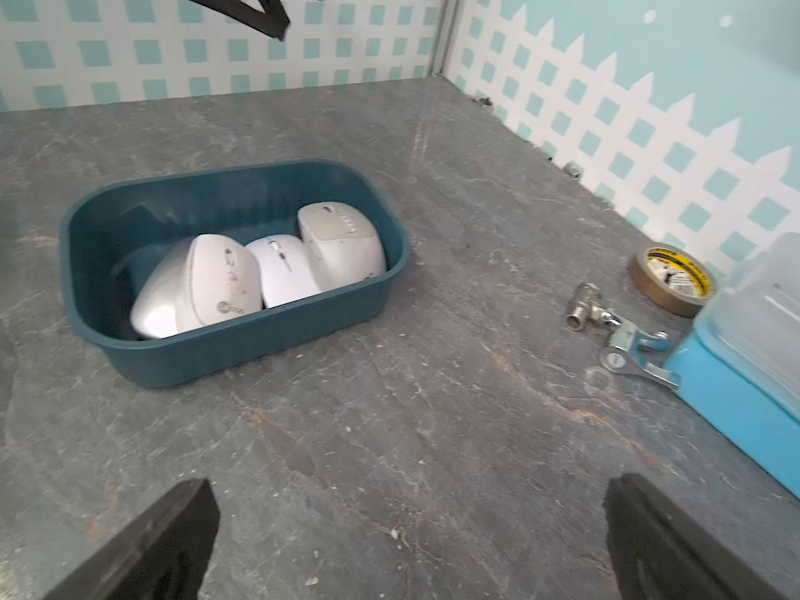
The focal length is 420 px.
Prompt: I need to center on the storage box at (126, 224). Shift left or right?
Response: left

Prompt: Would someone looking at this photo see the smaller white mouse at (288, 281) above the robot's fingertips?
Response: yes

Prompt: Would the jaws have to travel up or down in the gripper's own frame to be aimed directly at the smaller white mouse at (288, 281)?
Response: down

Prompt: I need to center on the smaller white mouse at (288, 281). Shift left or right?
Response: left

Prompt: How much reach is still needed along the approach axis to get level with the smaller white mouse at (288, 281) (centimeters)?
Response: around 26.0 cm

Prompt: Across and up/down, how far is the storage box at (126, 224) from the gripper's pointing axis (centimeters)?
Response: left 24.8 cm, then down 3.8 cm

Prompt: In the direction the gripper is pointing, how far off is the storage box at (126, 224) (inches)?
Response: around 10.9 in

